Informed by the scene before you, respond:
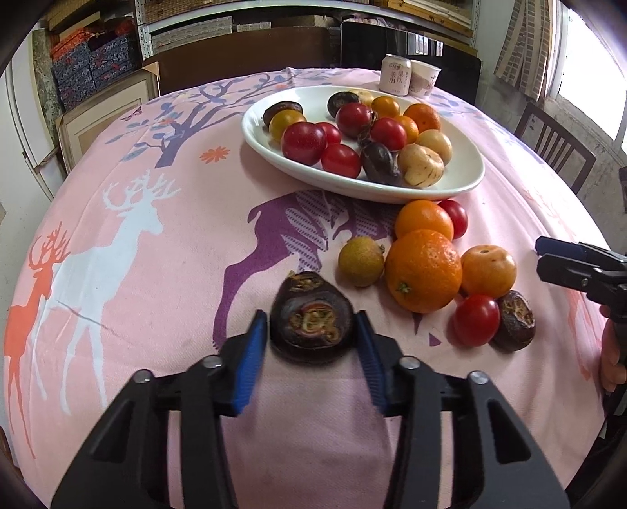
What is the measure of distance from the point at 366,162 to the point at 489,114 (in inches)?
68.43

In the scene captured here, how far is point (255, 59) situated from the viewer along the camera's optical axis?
816 millimetres

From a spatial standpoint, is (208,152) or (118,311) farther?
(208,152)

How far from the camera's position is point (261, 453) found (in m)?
0.084

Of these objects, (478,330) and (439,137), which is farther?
(439,137)

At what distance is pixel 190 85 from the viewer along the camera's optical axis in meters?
0.809

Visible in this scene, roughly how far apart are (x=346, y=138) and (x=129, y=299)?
0.250m

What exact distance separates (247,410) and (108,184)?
283mm

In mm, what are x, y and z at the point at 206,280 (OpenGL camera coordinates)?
(-65, -14, -141)

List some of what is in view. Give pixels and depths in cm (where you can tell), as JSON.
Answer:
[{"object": "drink can", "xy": [395, 74], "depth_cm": 36.3}, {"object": "wooden chair", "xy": [548, 144]}, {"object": "dark purple fruit", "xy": [311, 317], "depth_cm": 11.0}, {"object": "yellow-brown fruit", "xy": [360, 260], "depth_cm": 12.9}, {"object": "white plate", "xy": [450, 187]}, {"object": "paper cup", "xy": [425, 78], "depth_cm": 36.4}]

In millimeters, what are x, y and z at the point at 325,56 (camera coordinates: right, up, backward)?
(74, 993, -875)

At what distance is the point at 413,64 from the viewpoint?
35.2 centimetres

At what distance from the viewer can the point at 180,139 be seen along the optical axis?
0.258m

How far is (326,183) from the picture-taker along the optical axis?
6.06 inches

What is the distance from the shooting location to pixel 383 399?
0.065 meters

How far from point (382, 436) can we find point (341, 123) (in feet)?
0.866

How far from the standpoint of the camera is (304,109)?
0.894ft

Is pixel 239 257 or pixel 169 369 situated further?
pixel 239 257
